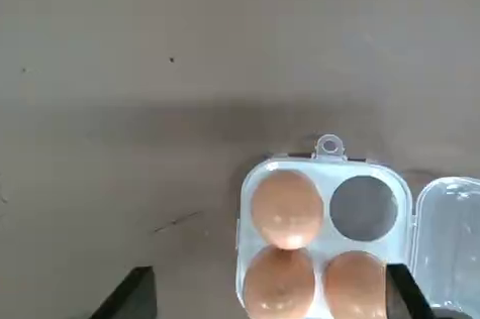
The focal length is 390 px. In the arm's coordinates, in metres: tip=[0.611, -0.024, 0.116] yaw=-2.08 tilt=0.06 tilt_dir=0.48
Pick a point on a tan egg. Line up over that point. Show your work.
Tan egg: at (286, 200)
Going straight down, the gripper lands at: (285, 222)
Offset right in the image ≈ 0.000 m
Offset up in the image ≈ 0.010 m
Image right, in the arm's axes = (cos(yaw), sin(yaw)) = (cos(-2.08), sin(-2.08)) = (-0.487, -0.873)
Image up, in the arm's axes = (-sin(yaw), cos(yaw)) = (0.873, -0.487)
Move = offset right × image right + offset up × image up = 0.000 × (-0.487, -0.873) + 0.010 × (0.873, -0.487) = (0.009, -0.005) m
Target = tip + move = (0.611, -0.024) + (0.009, -0.005) = (0.620, -0.029) m
Length of the move = √(0.009² + (-0.005)²) = 0.010 m
Already lined up (within 0.02 m)? 0.010 < 0.02, so yes
